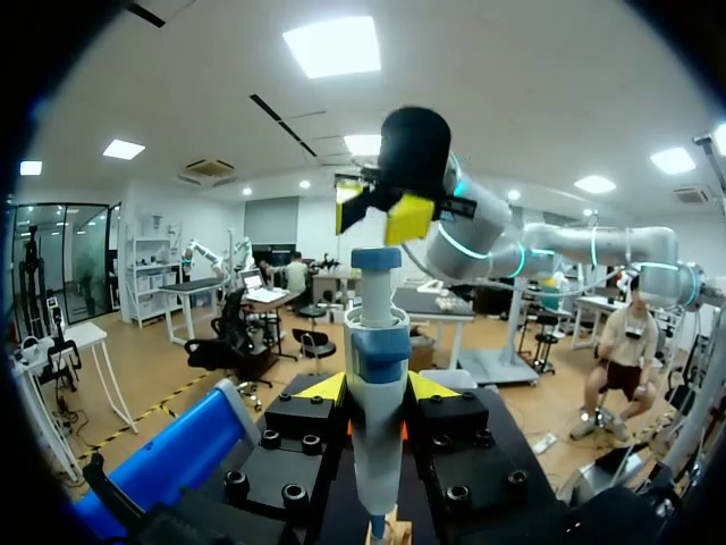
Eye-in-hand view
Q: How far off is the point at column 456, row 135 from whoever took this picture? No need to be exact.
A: 2.3 metres
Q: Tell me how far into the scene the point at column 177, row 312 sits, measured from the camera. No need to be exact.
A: 3.5 metres
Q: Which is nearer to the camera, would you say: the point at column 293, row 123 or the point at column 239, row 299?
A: The point at column 239, row 299
